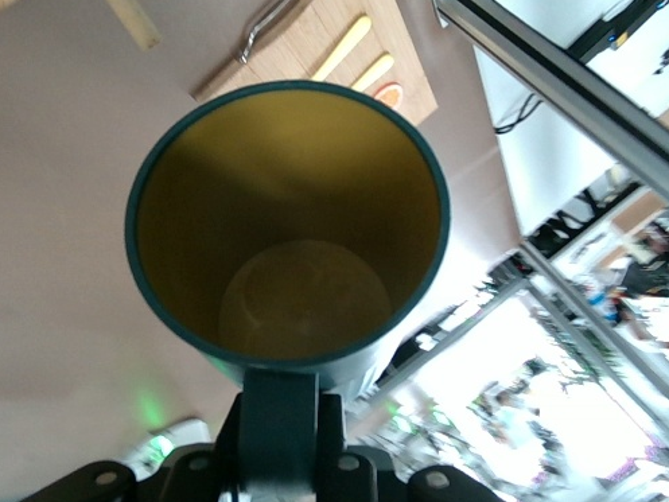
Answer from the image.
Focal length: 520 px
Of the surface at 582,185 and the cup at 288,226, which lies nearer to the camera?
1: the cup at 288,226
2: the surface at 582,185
1
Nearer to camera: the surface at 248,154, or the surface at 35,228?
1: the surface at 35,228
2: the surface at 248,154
2
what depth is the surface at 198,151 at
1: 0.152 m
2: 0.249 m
1
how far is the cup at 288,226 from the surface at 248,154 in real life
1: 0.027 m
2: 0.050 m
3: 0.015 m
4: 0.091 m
2
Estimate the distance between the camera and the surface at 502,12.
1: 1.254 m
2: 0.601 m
2
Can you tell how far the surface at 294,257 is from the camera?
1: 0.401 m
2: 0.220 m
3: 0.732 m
2
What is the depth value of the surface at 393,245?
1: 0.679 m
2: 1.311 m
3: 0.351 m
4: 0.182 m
4
